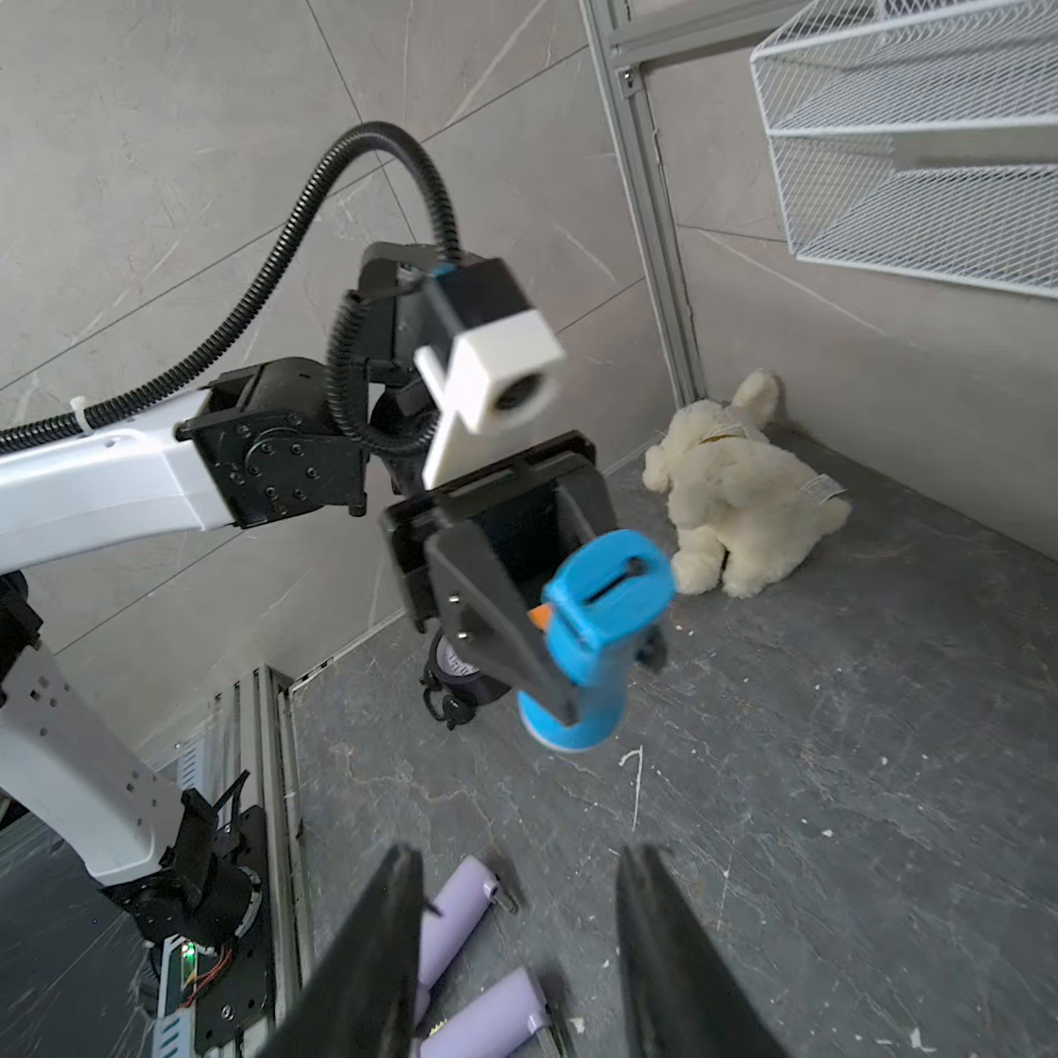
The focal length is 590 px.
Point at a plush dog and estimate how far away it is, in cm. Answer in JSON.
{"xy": [754, 509], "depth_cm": 55.0}
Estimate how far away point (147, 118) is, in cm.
53.7
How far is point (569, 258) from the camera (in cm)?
74.4
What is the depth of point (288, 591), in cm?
79.8
